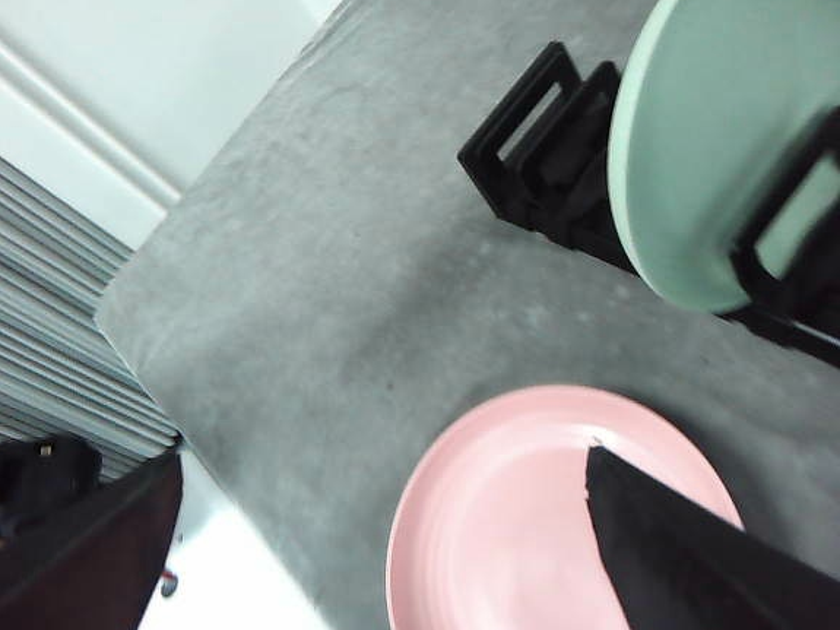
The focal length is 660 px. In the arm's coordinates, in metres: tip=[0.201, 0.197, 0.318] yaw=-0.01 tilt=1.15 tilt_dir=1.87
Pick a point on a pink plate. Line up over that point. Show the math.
Pink plate: at (497, 581)
Spot straight below the gripper: below the picture
Offset right in the picture: about -0.104 m
Offset up in the picture: about 0.072 m
Picture right, in the arm's axes = (cos(yaw), sin(yaw)) = (cos(-0.01), sin(-0.01)) = (1.000, -0.010)
Picture up, in the arm's axes = (-sin(yaw), cos(yaw)) = (0.010, 1.000)
Move = offset right * picture right + offset up * picture up = -0.104 * (1.000, -0.010) + 0.072 * (0.010, 1.000) = (-0.103, 0.073) m
Target = tip + move = (0.201, 0.197) + (-0.103, 0.073) = (0.098, 0.270) m
Length of the move = sqrt((-0.103)^2 + 0.073^2) = 0.126 m
Lined up to begin with (within 0.02 m)? 0.126 >= 0.02, so no
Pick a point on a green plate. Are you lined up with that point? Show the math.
Green plate: at (734, 62)
Spot straight below the gripper: below the picture
Offset right in the picture: about 0.110 m
Offset up in the picture: about 0.256 m
Picture right, in the arm's axes = (cos(yaw), sin(yaw)) = (cos(-0.01), sin(-0.01)) = (1.000, -0.010)
Picture up, in the arm's axes = (-sin(yaw), cos(yaw)) = (0.010, 1.000)
Move = offset right * picture right + offset up * picture up = 0.110 * (1.000, -0.010) + 0.256 * (0.010, 1.000) = (0.113, 0.255) m
Target = tip + move = (0.201, 0.197) + (0.113, 0.255) = (0.314, 0.452) m
Length of the move = sqrt(0.113^2 + 0.255^2) = 0.279 m
Lined up (within 0.02 m)? 0.279 >= 0.02, so no
